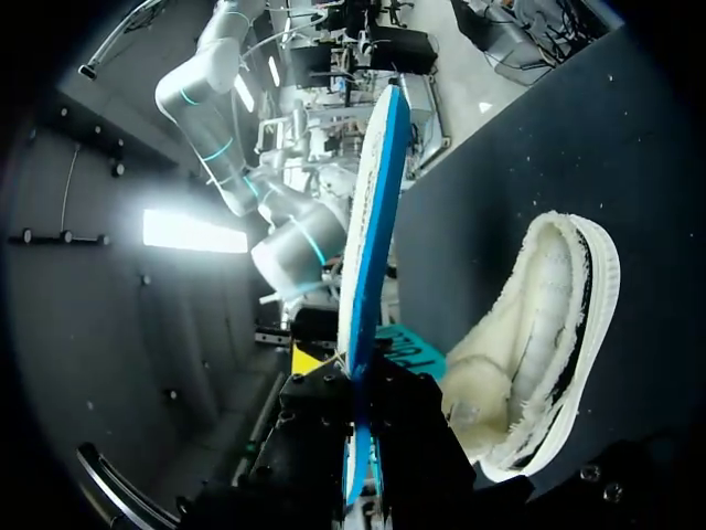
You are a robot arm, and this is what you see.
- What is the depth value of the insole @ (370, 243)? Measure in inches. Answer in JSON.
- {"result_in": 3.2}
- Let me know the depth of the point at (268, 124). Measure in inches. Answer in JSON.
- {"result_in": 66.1}
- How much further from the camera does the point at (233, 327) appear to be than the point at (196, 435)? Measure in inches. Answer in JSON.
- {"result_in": 65.7}
